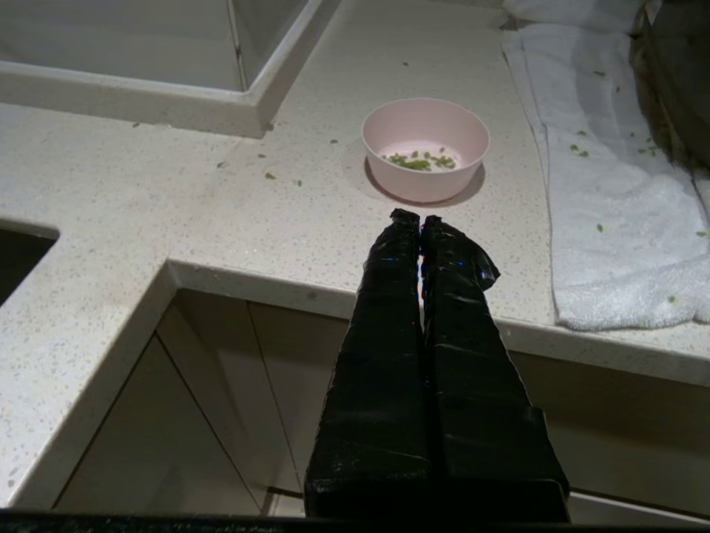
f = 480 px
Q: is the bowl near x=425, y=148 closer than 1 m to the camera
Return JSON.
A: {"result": true}
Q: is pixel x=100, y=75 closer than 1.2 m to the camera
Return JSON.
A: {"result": true}
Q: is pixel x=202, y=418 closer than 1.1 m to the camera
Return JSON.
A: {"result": true}
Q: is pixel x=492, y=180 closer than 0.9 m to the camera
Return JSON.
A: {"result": true}
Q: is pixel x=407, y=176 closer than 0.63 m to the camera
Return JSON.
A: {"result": true}
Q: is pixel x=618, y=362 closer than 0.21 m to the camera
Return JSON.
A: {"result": false}
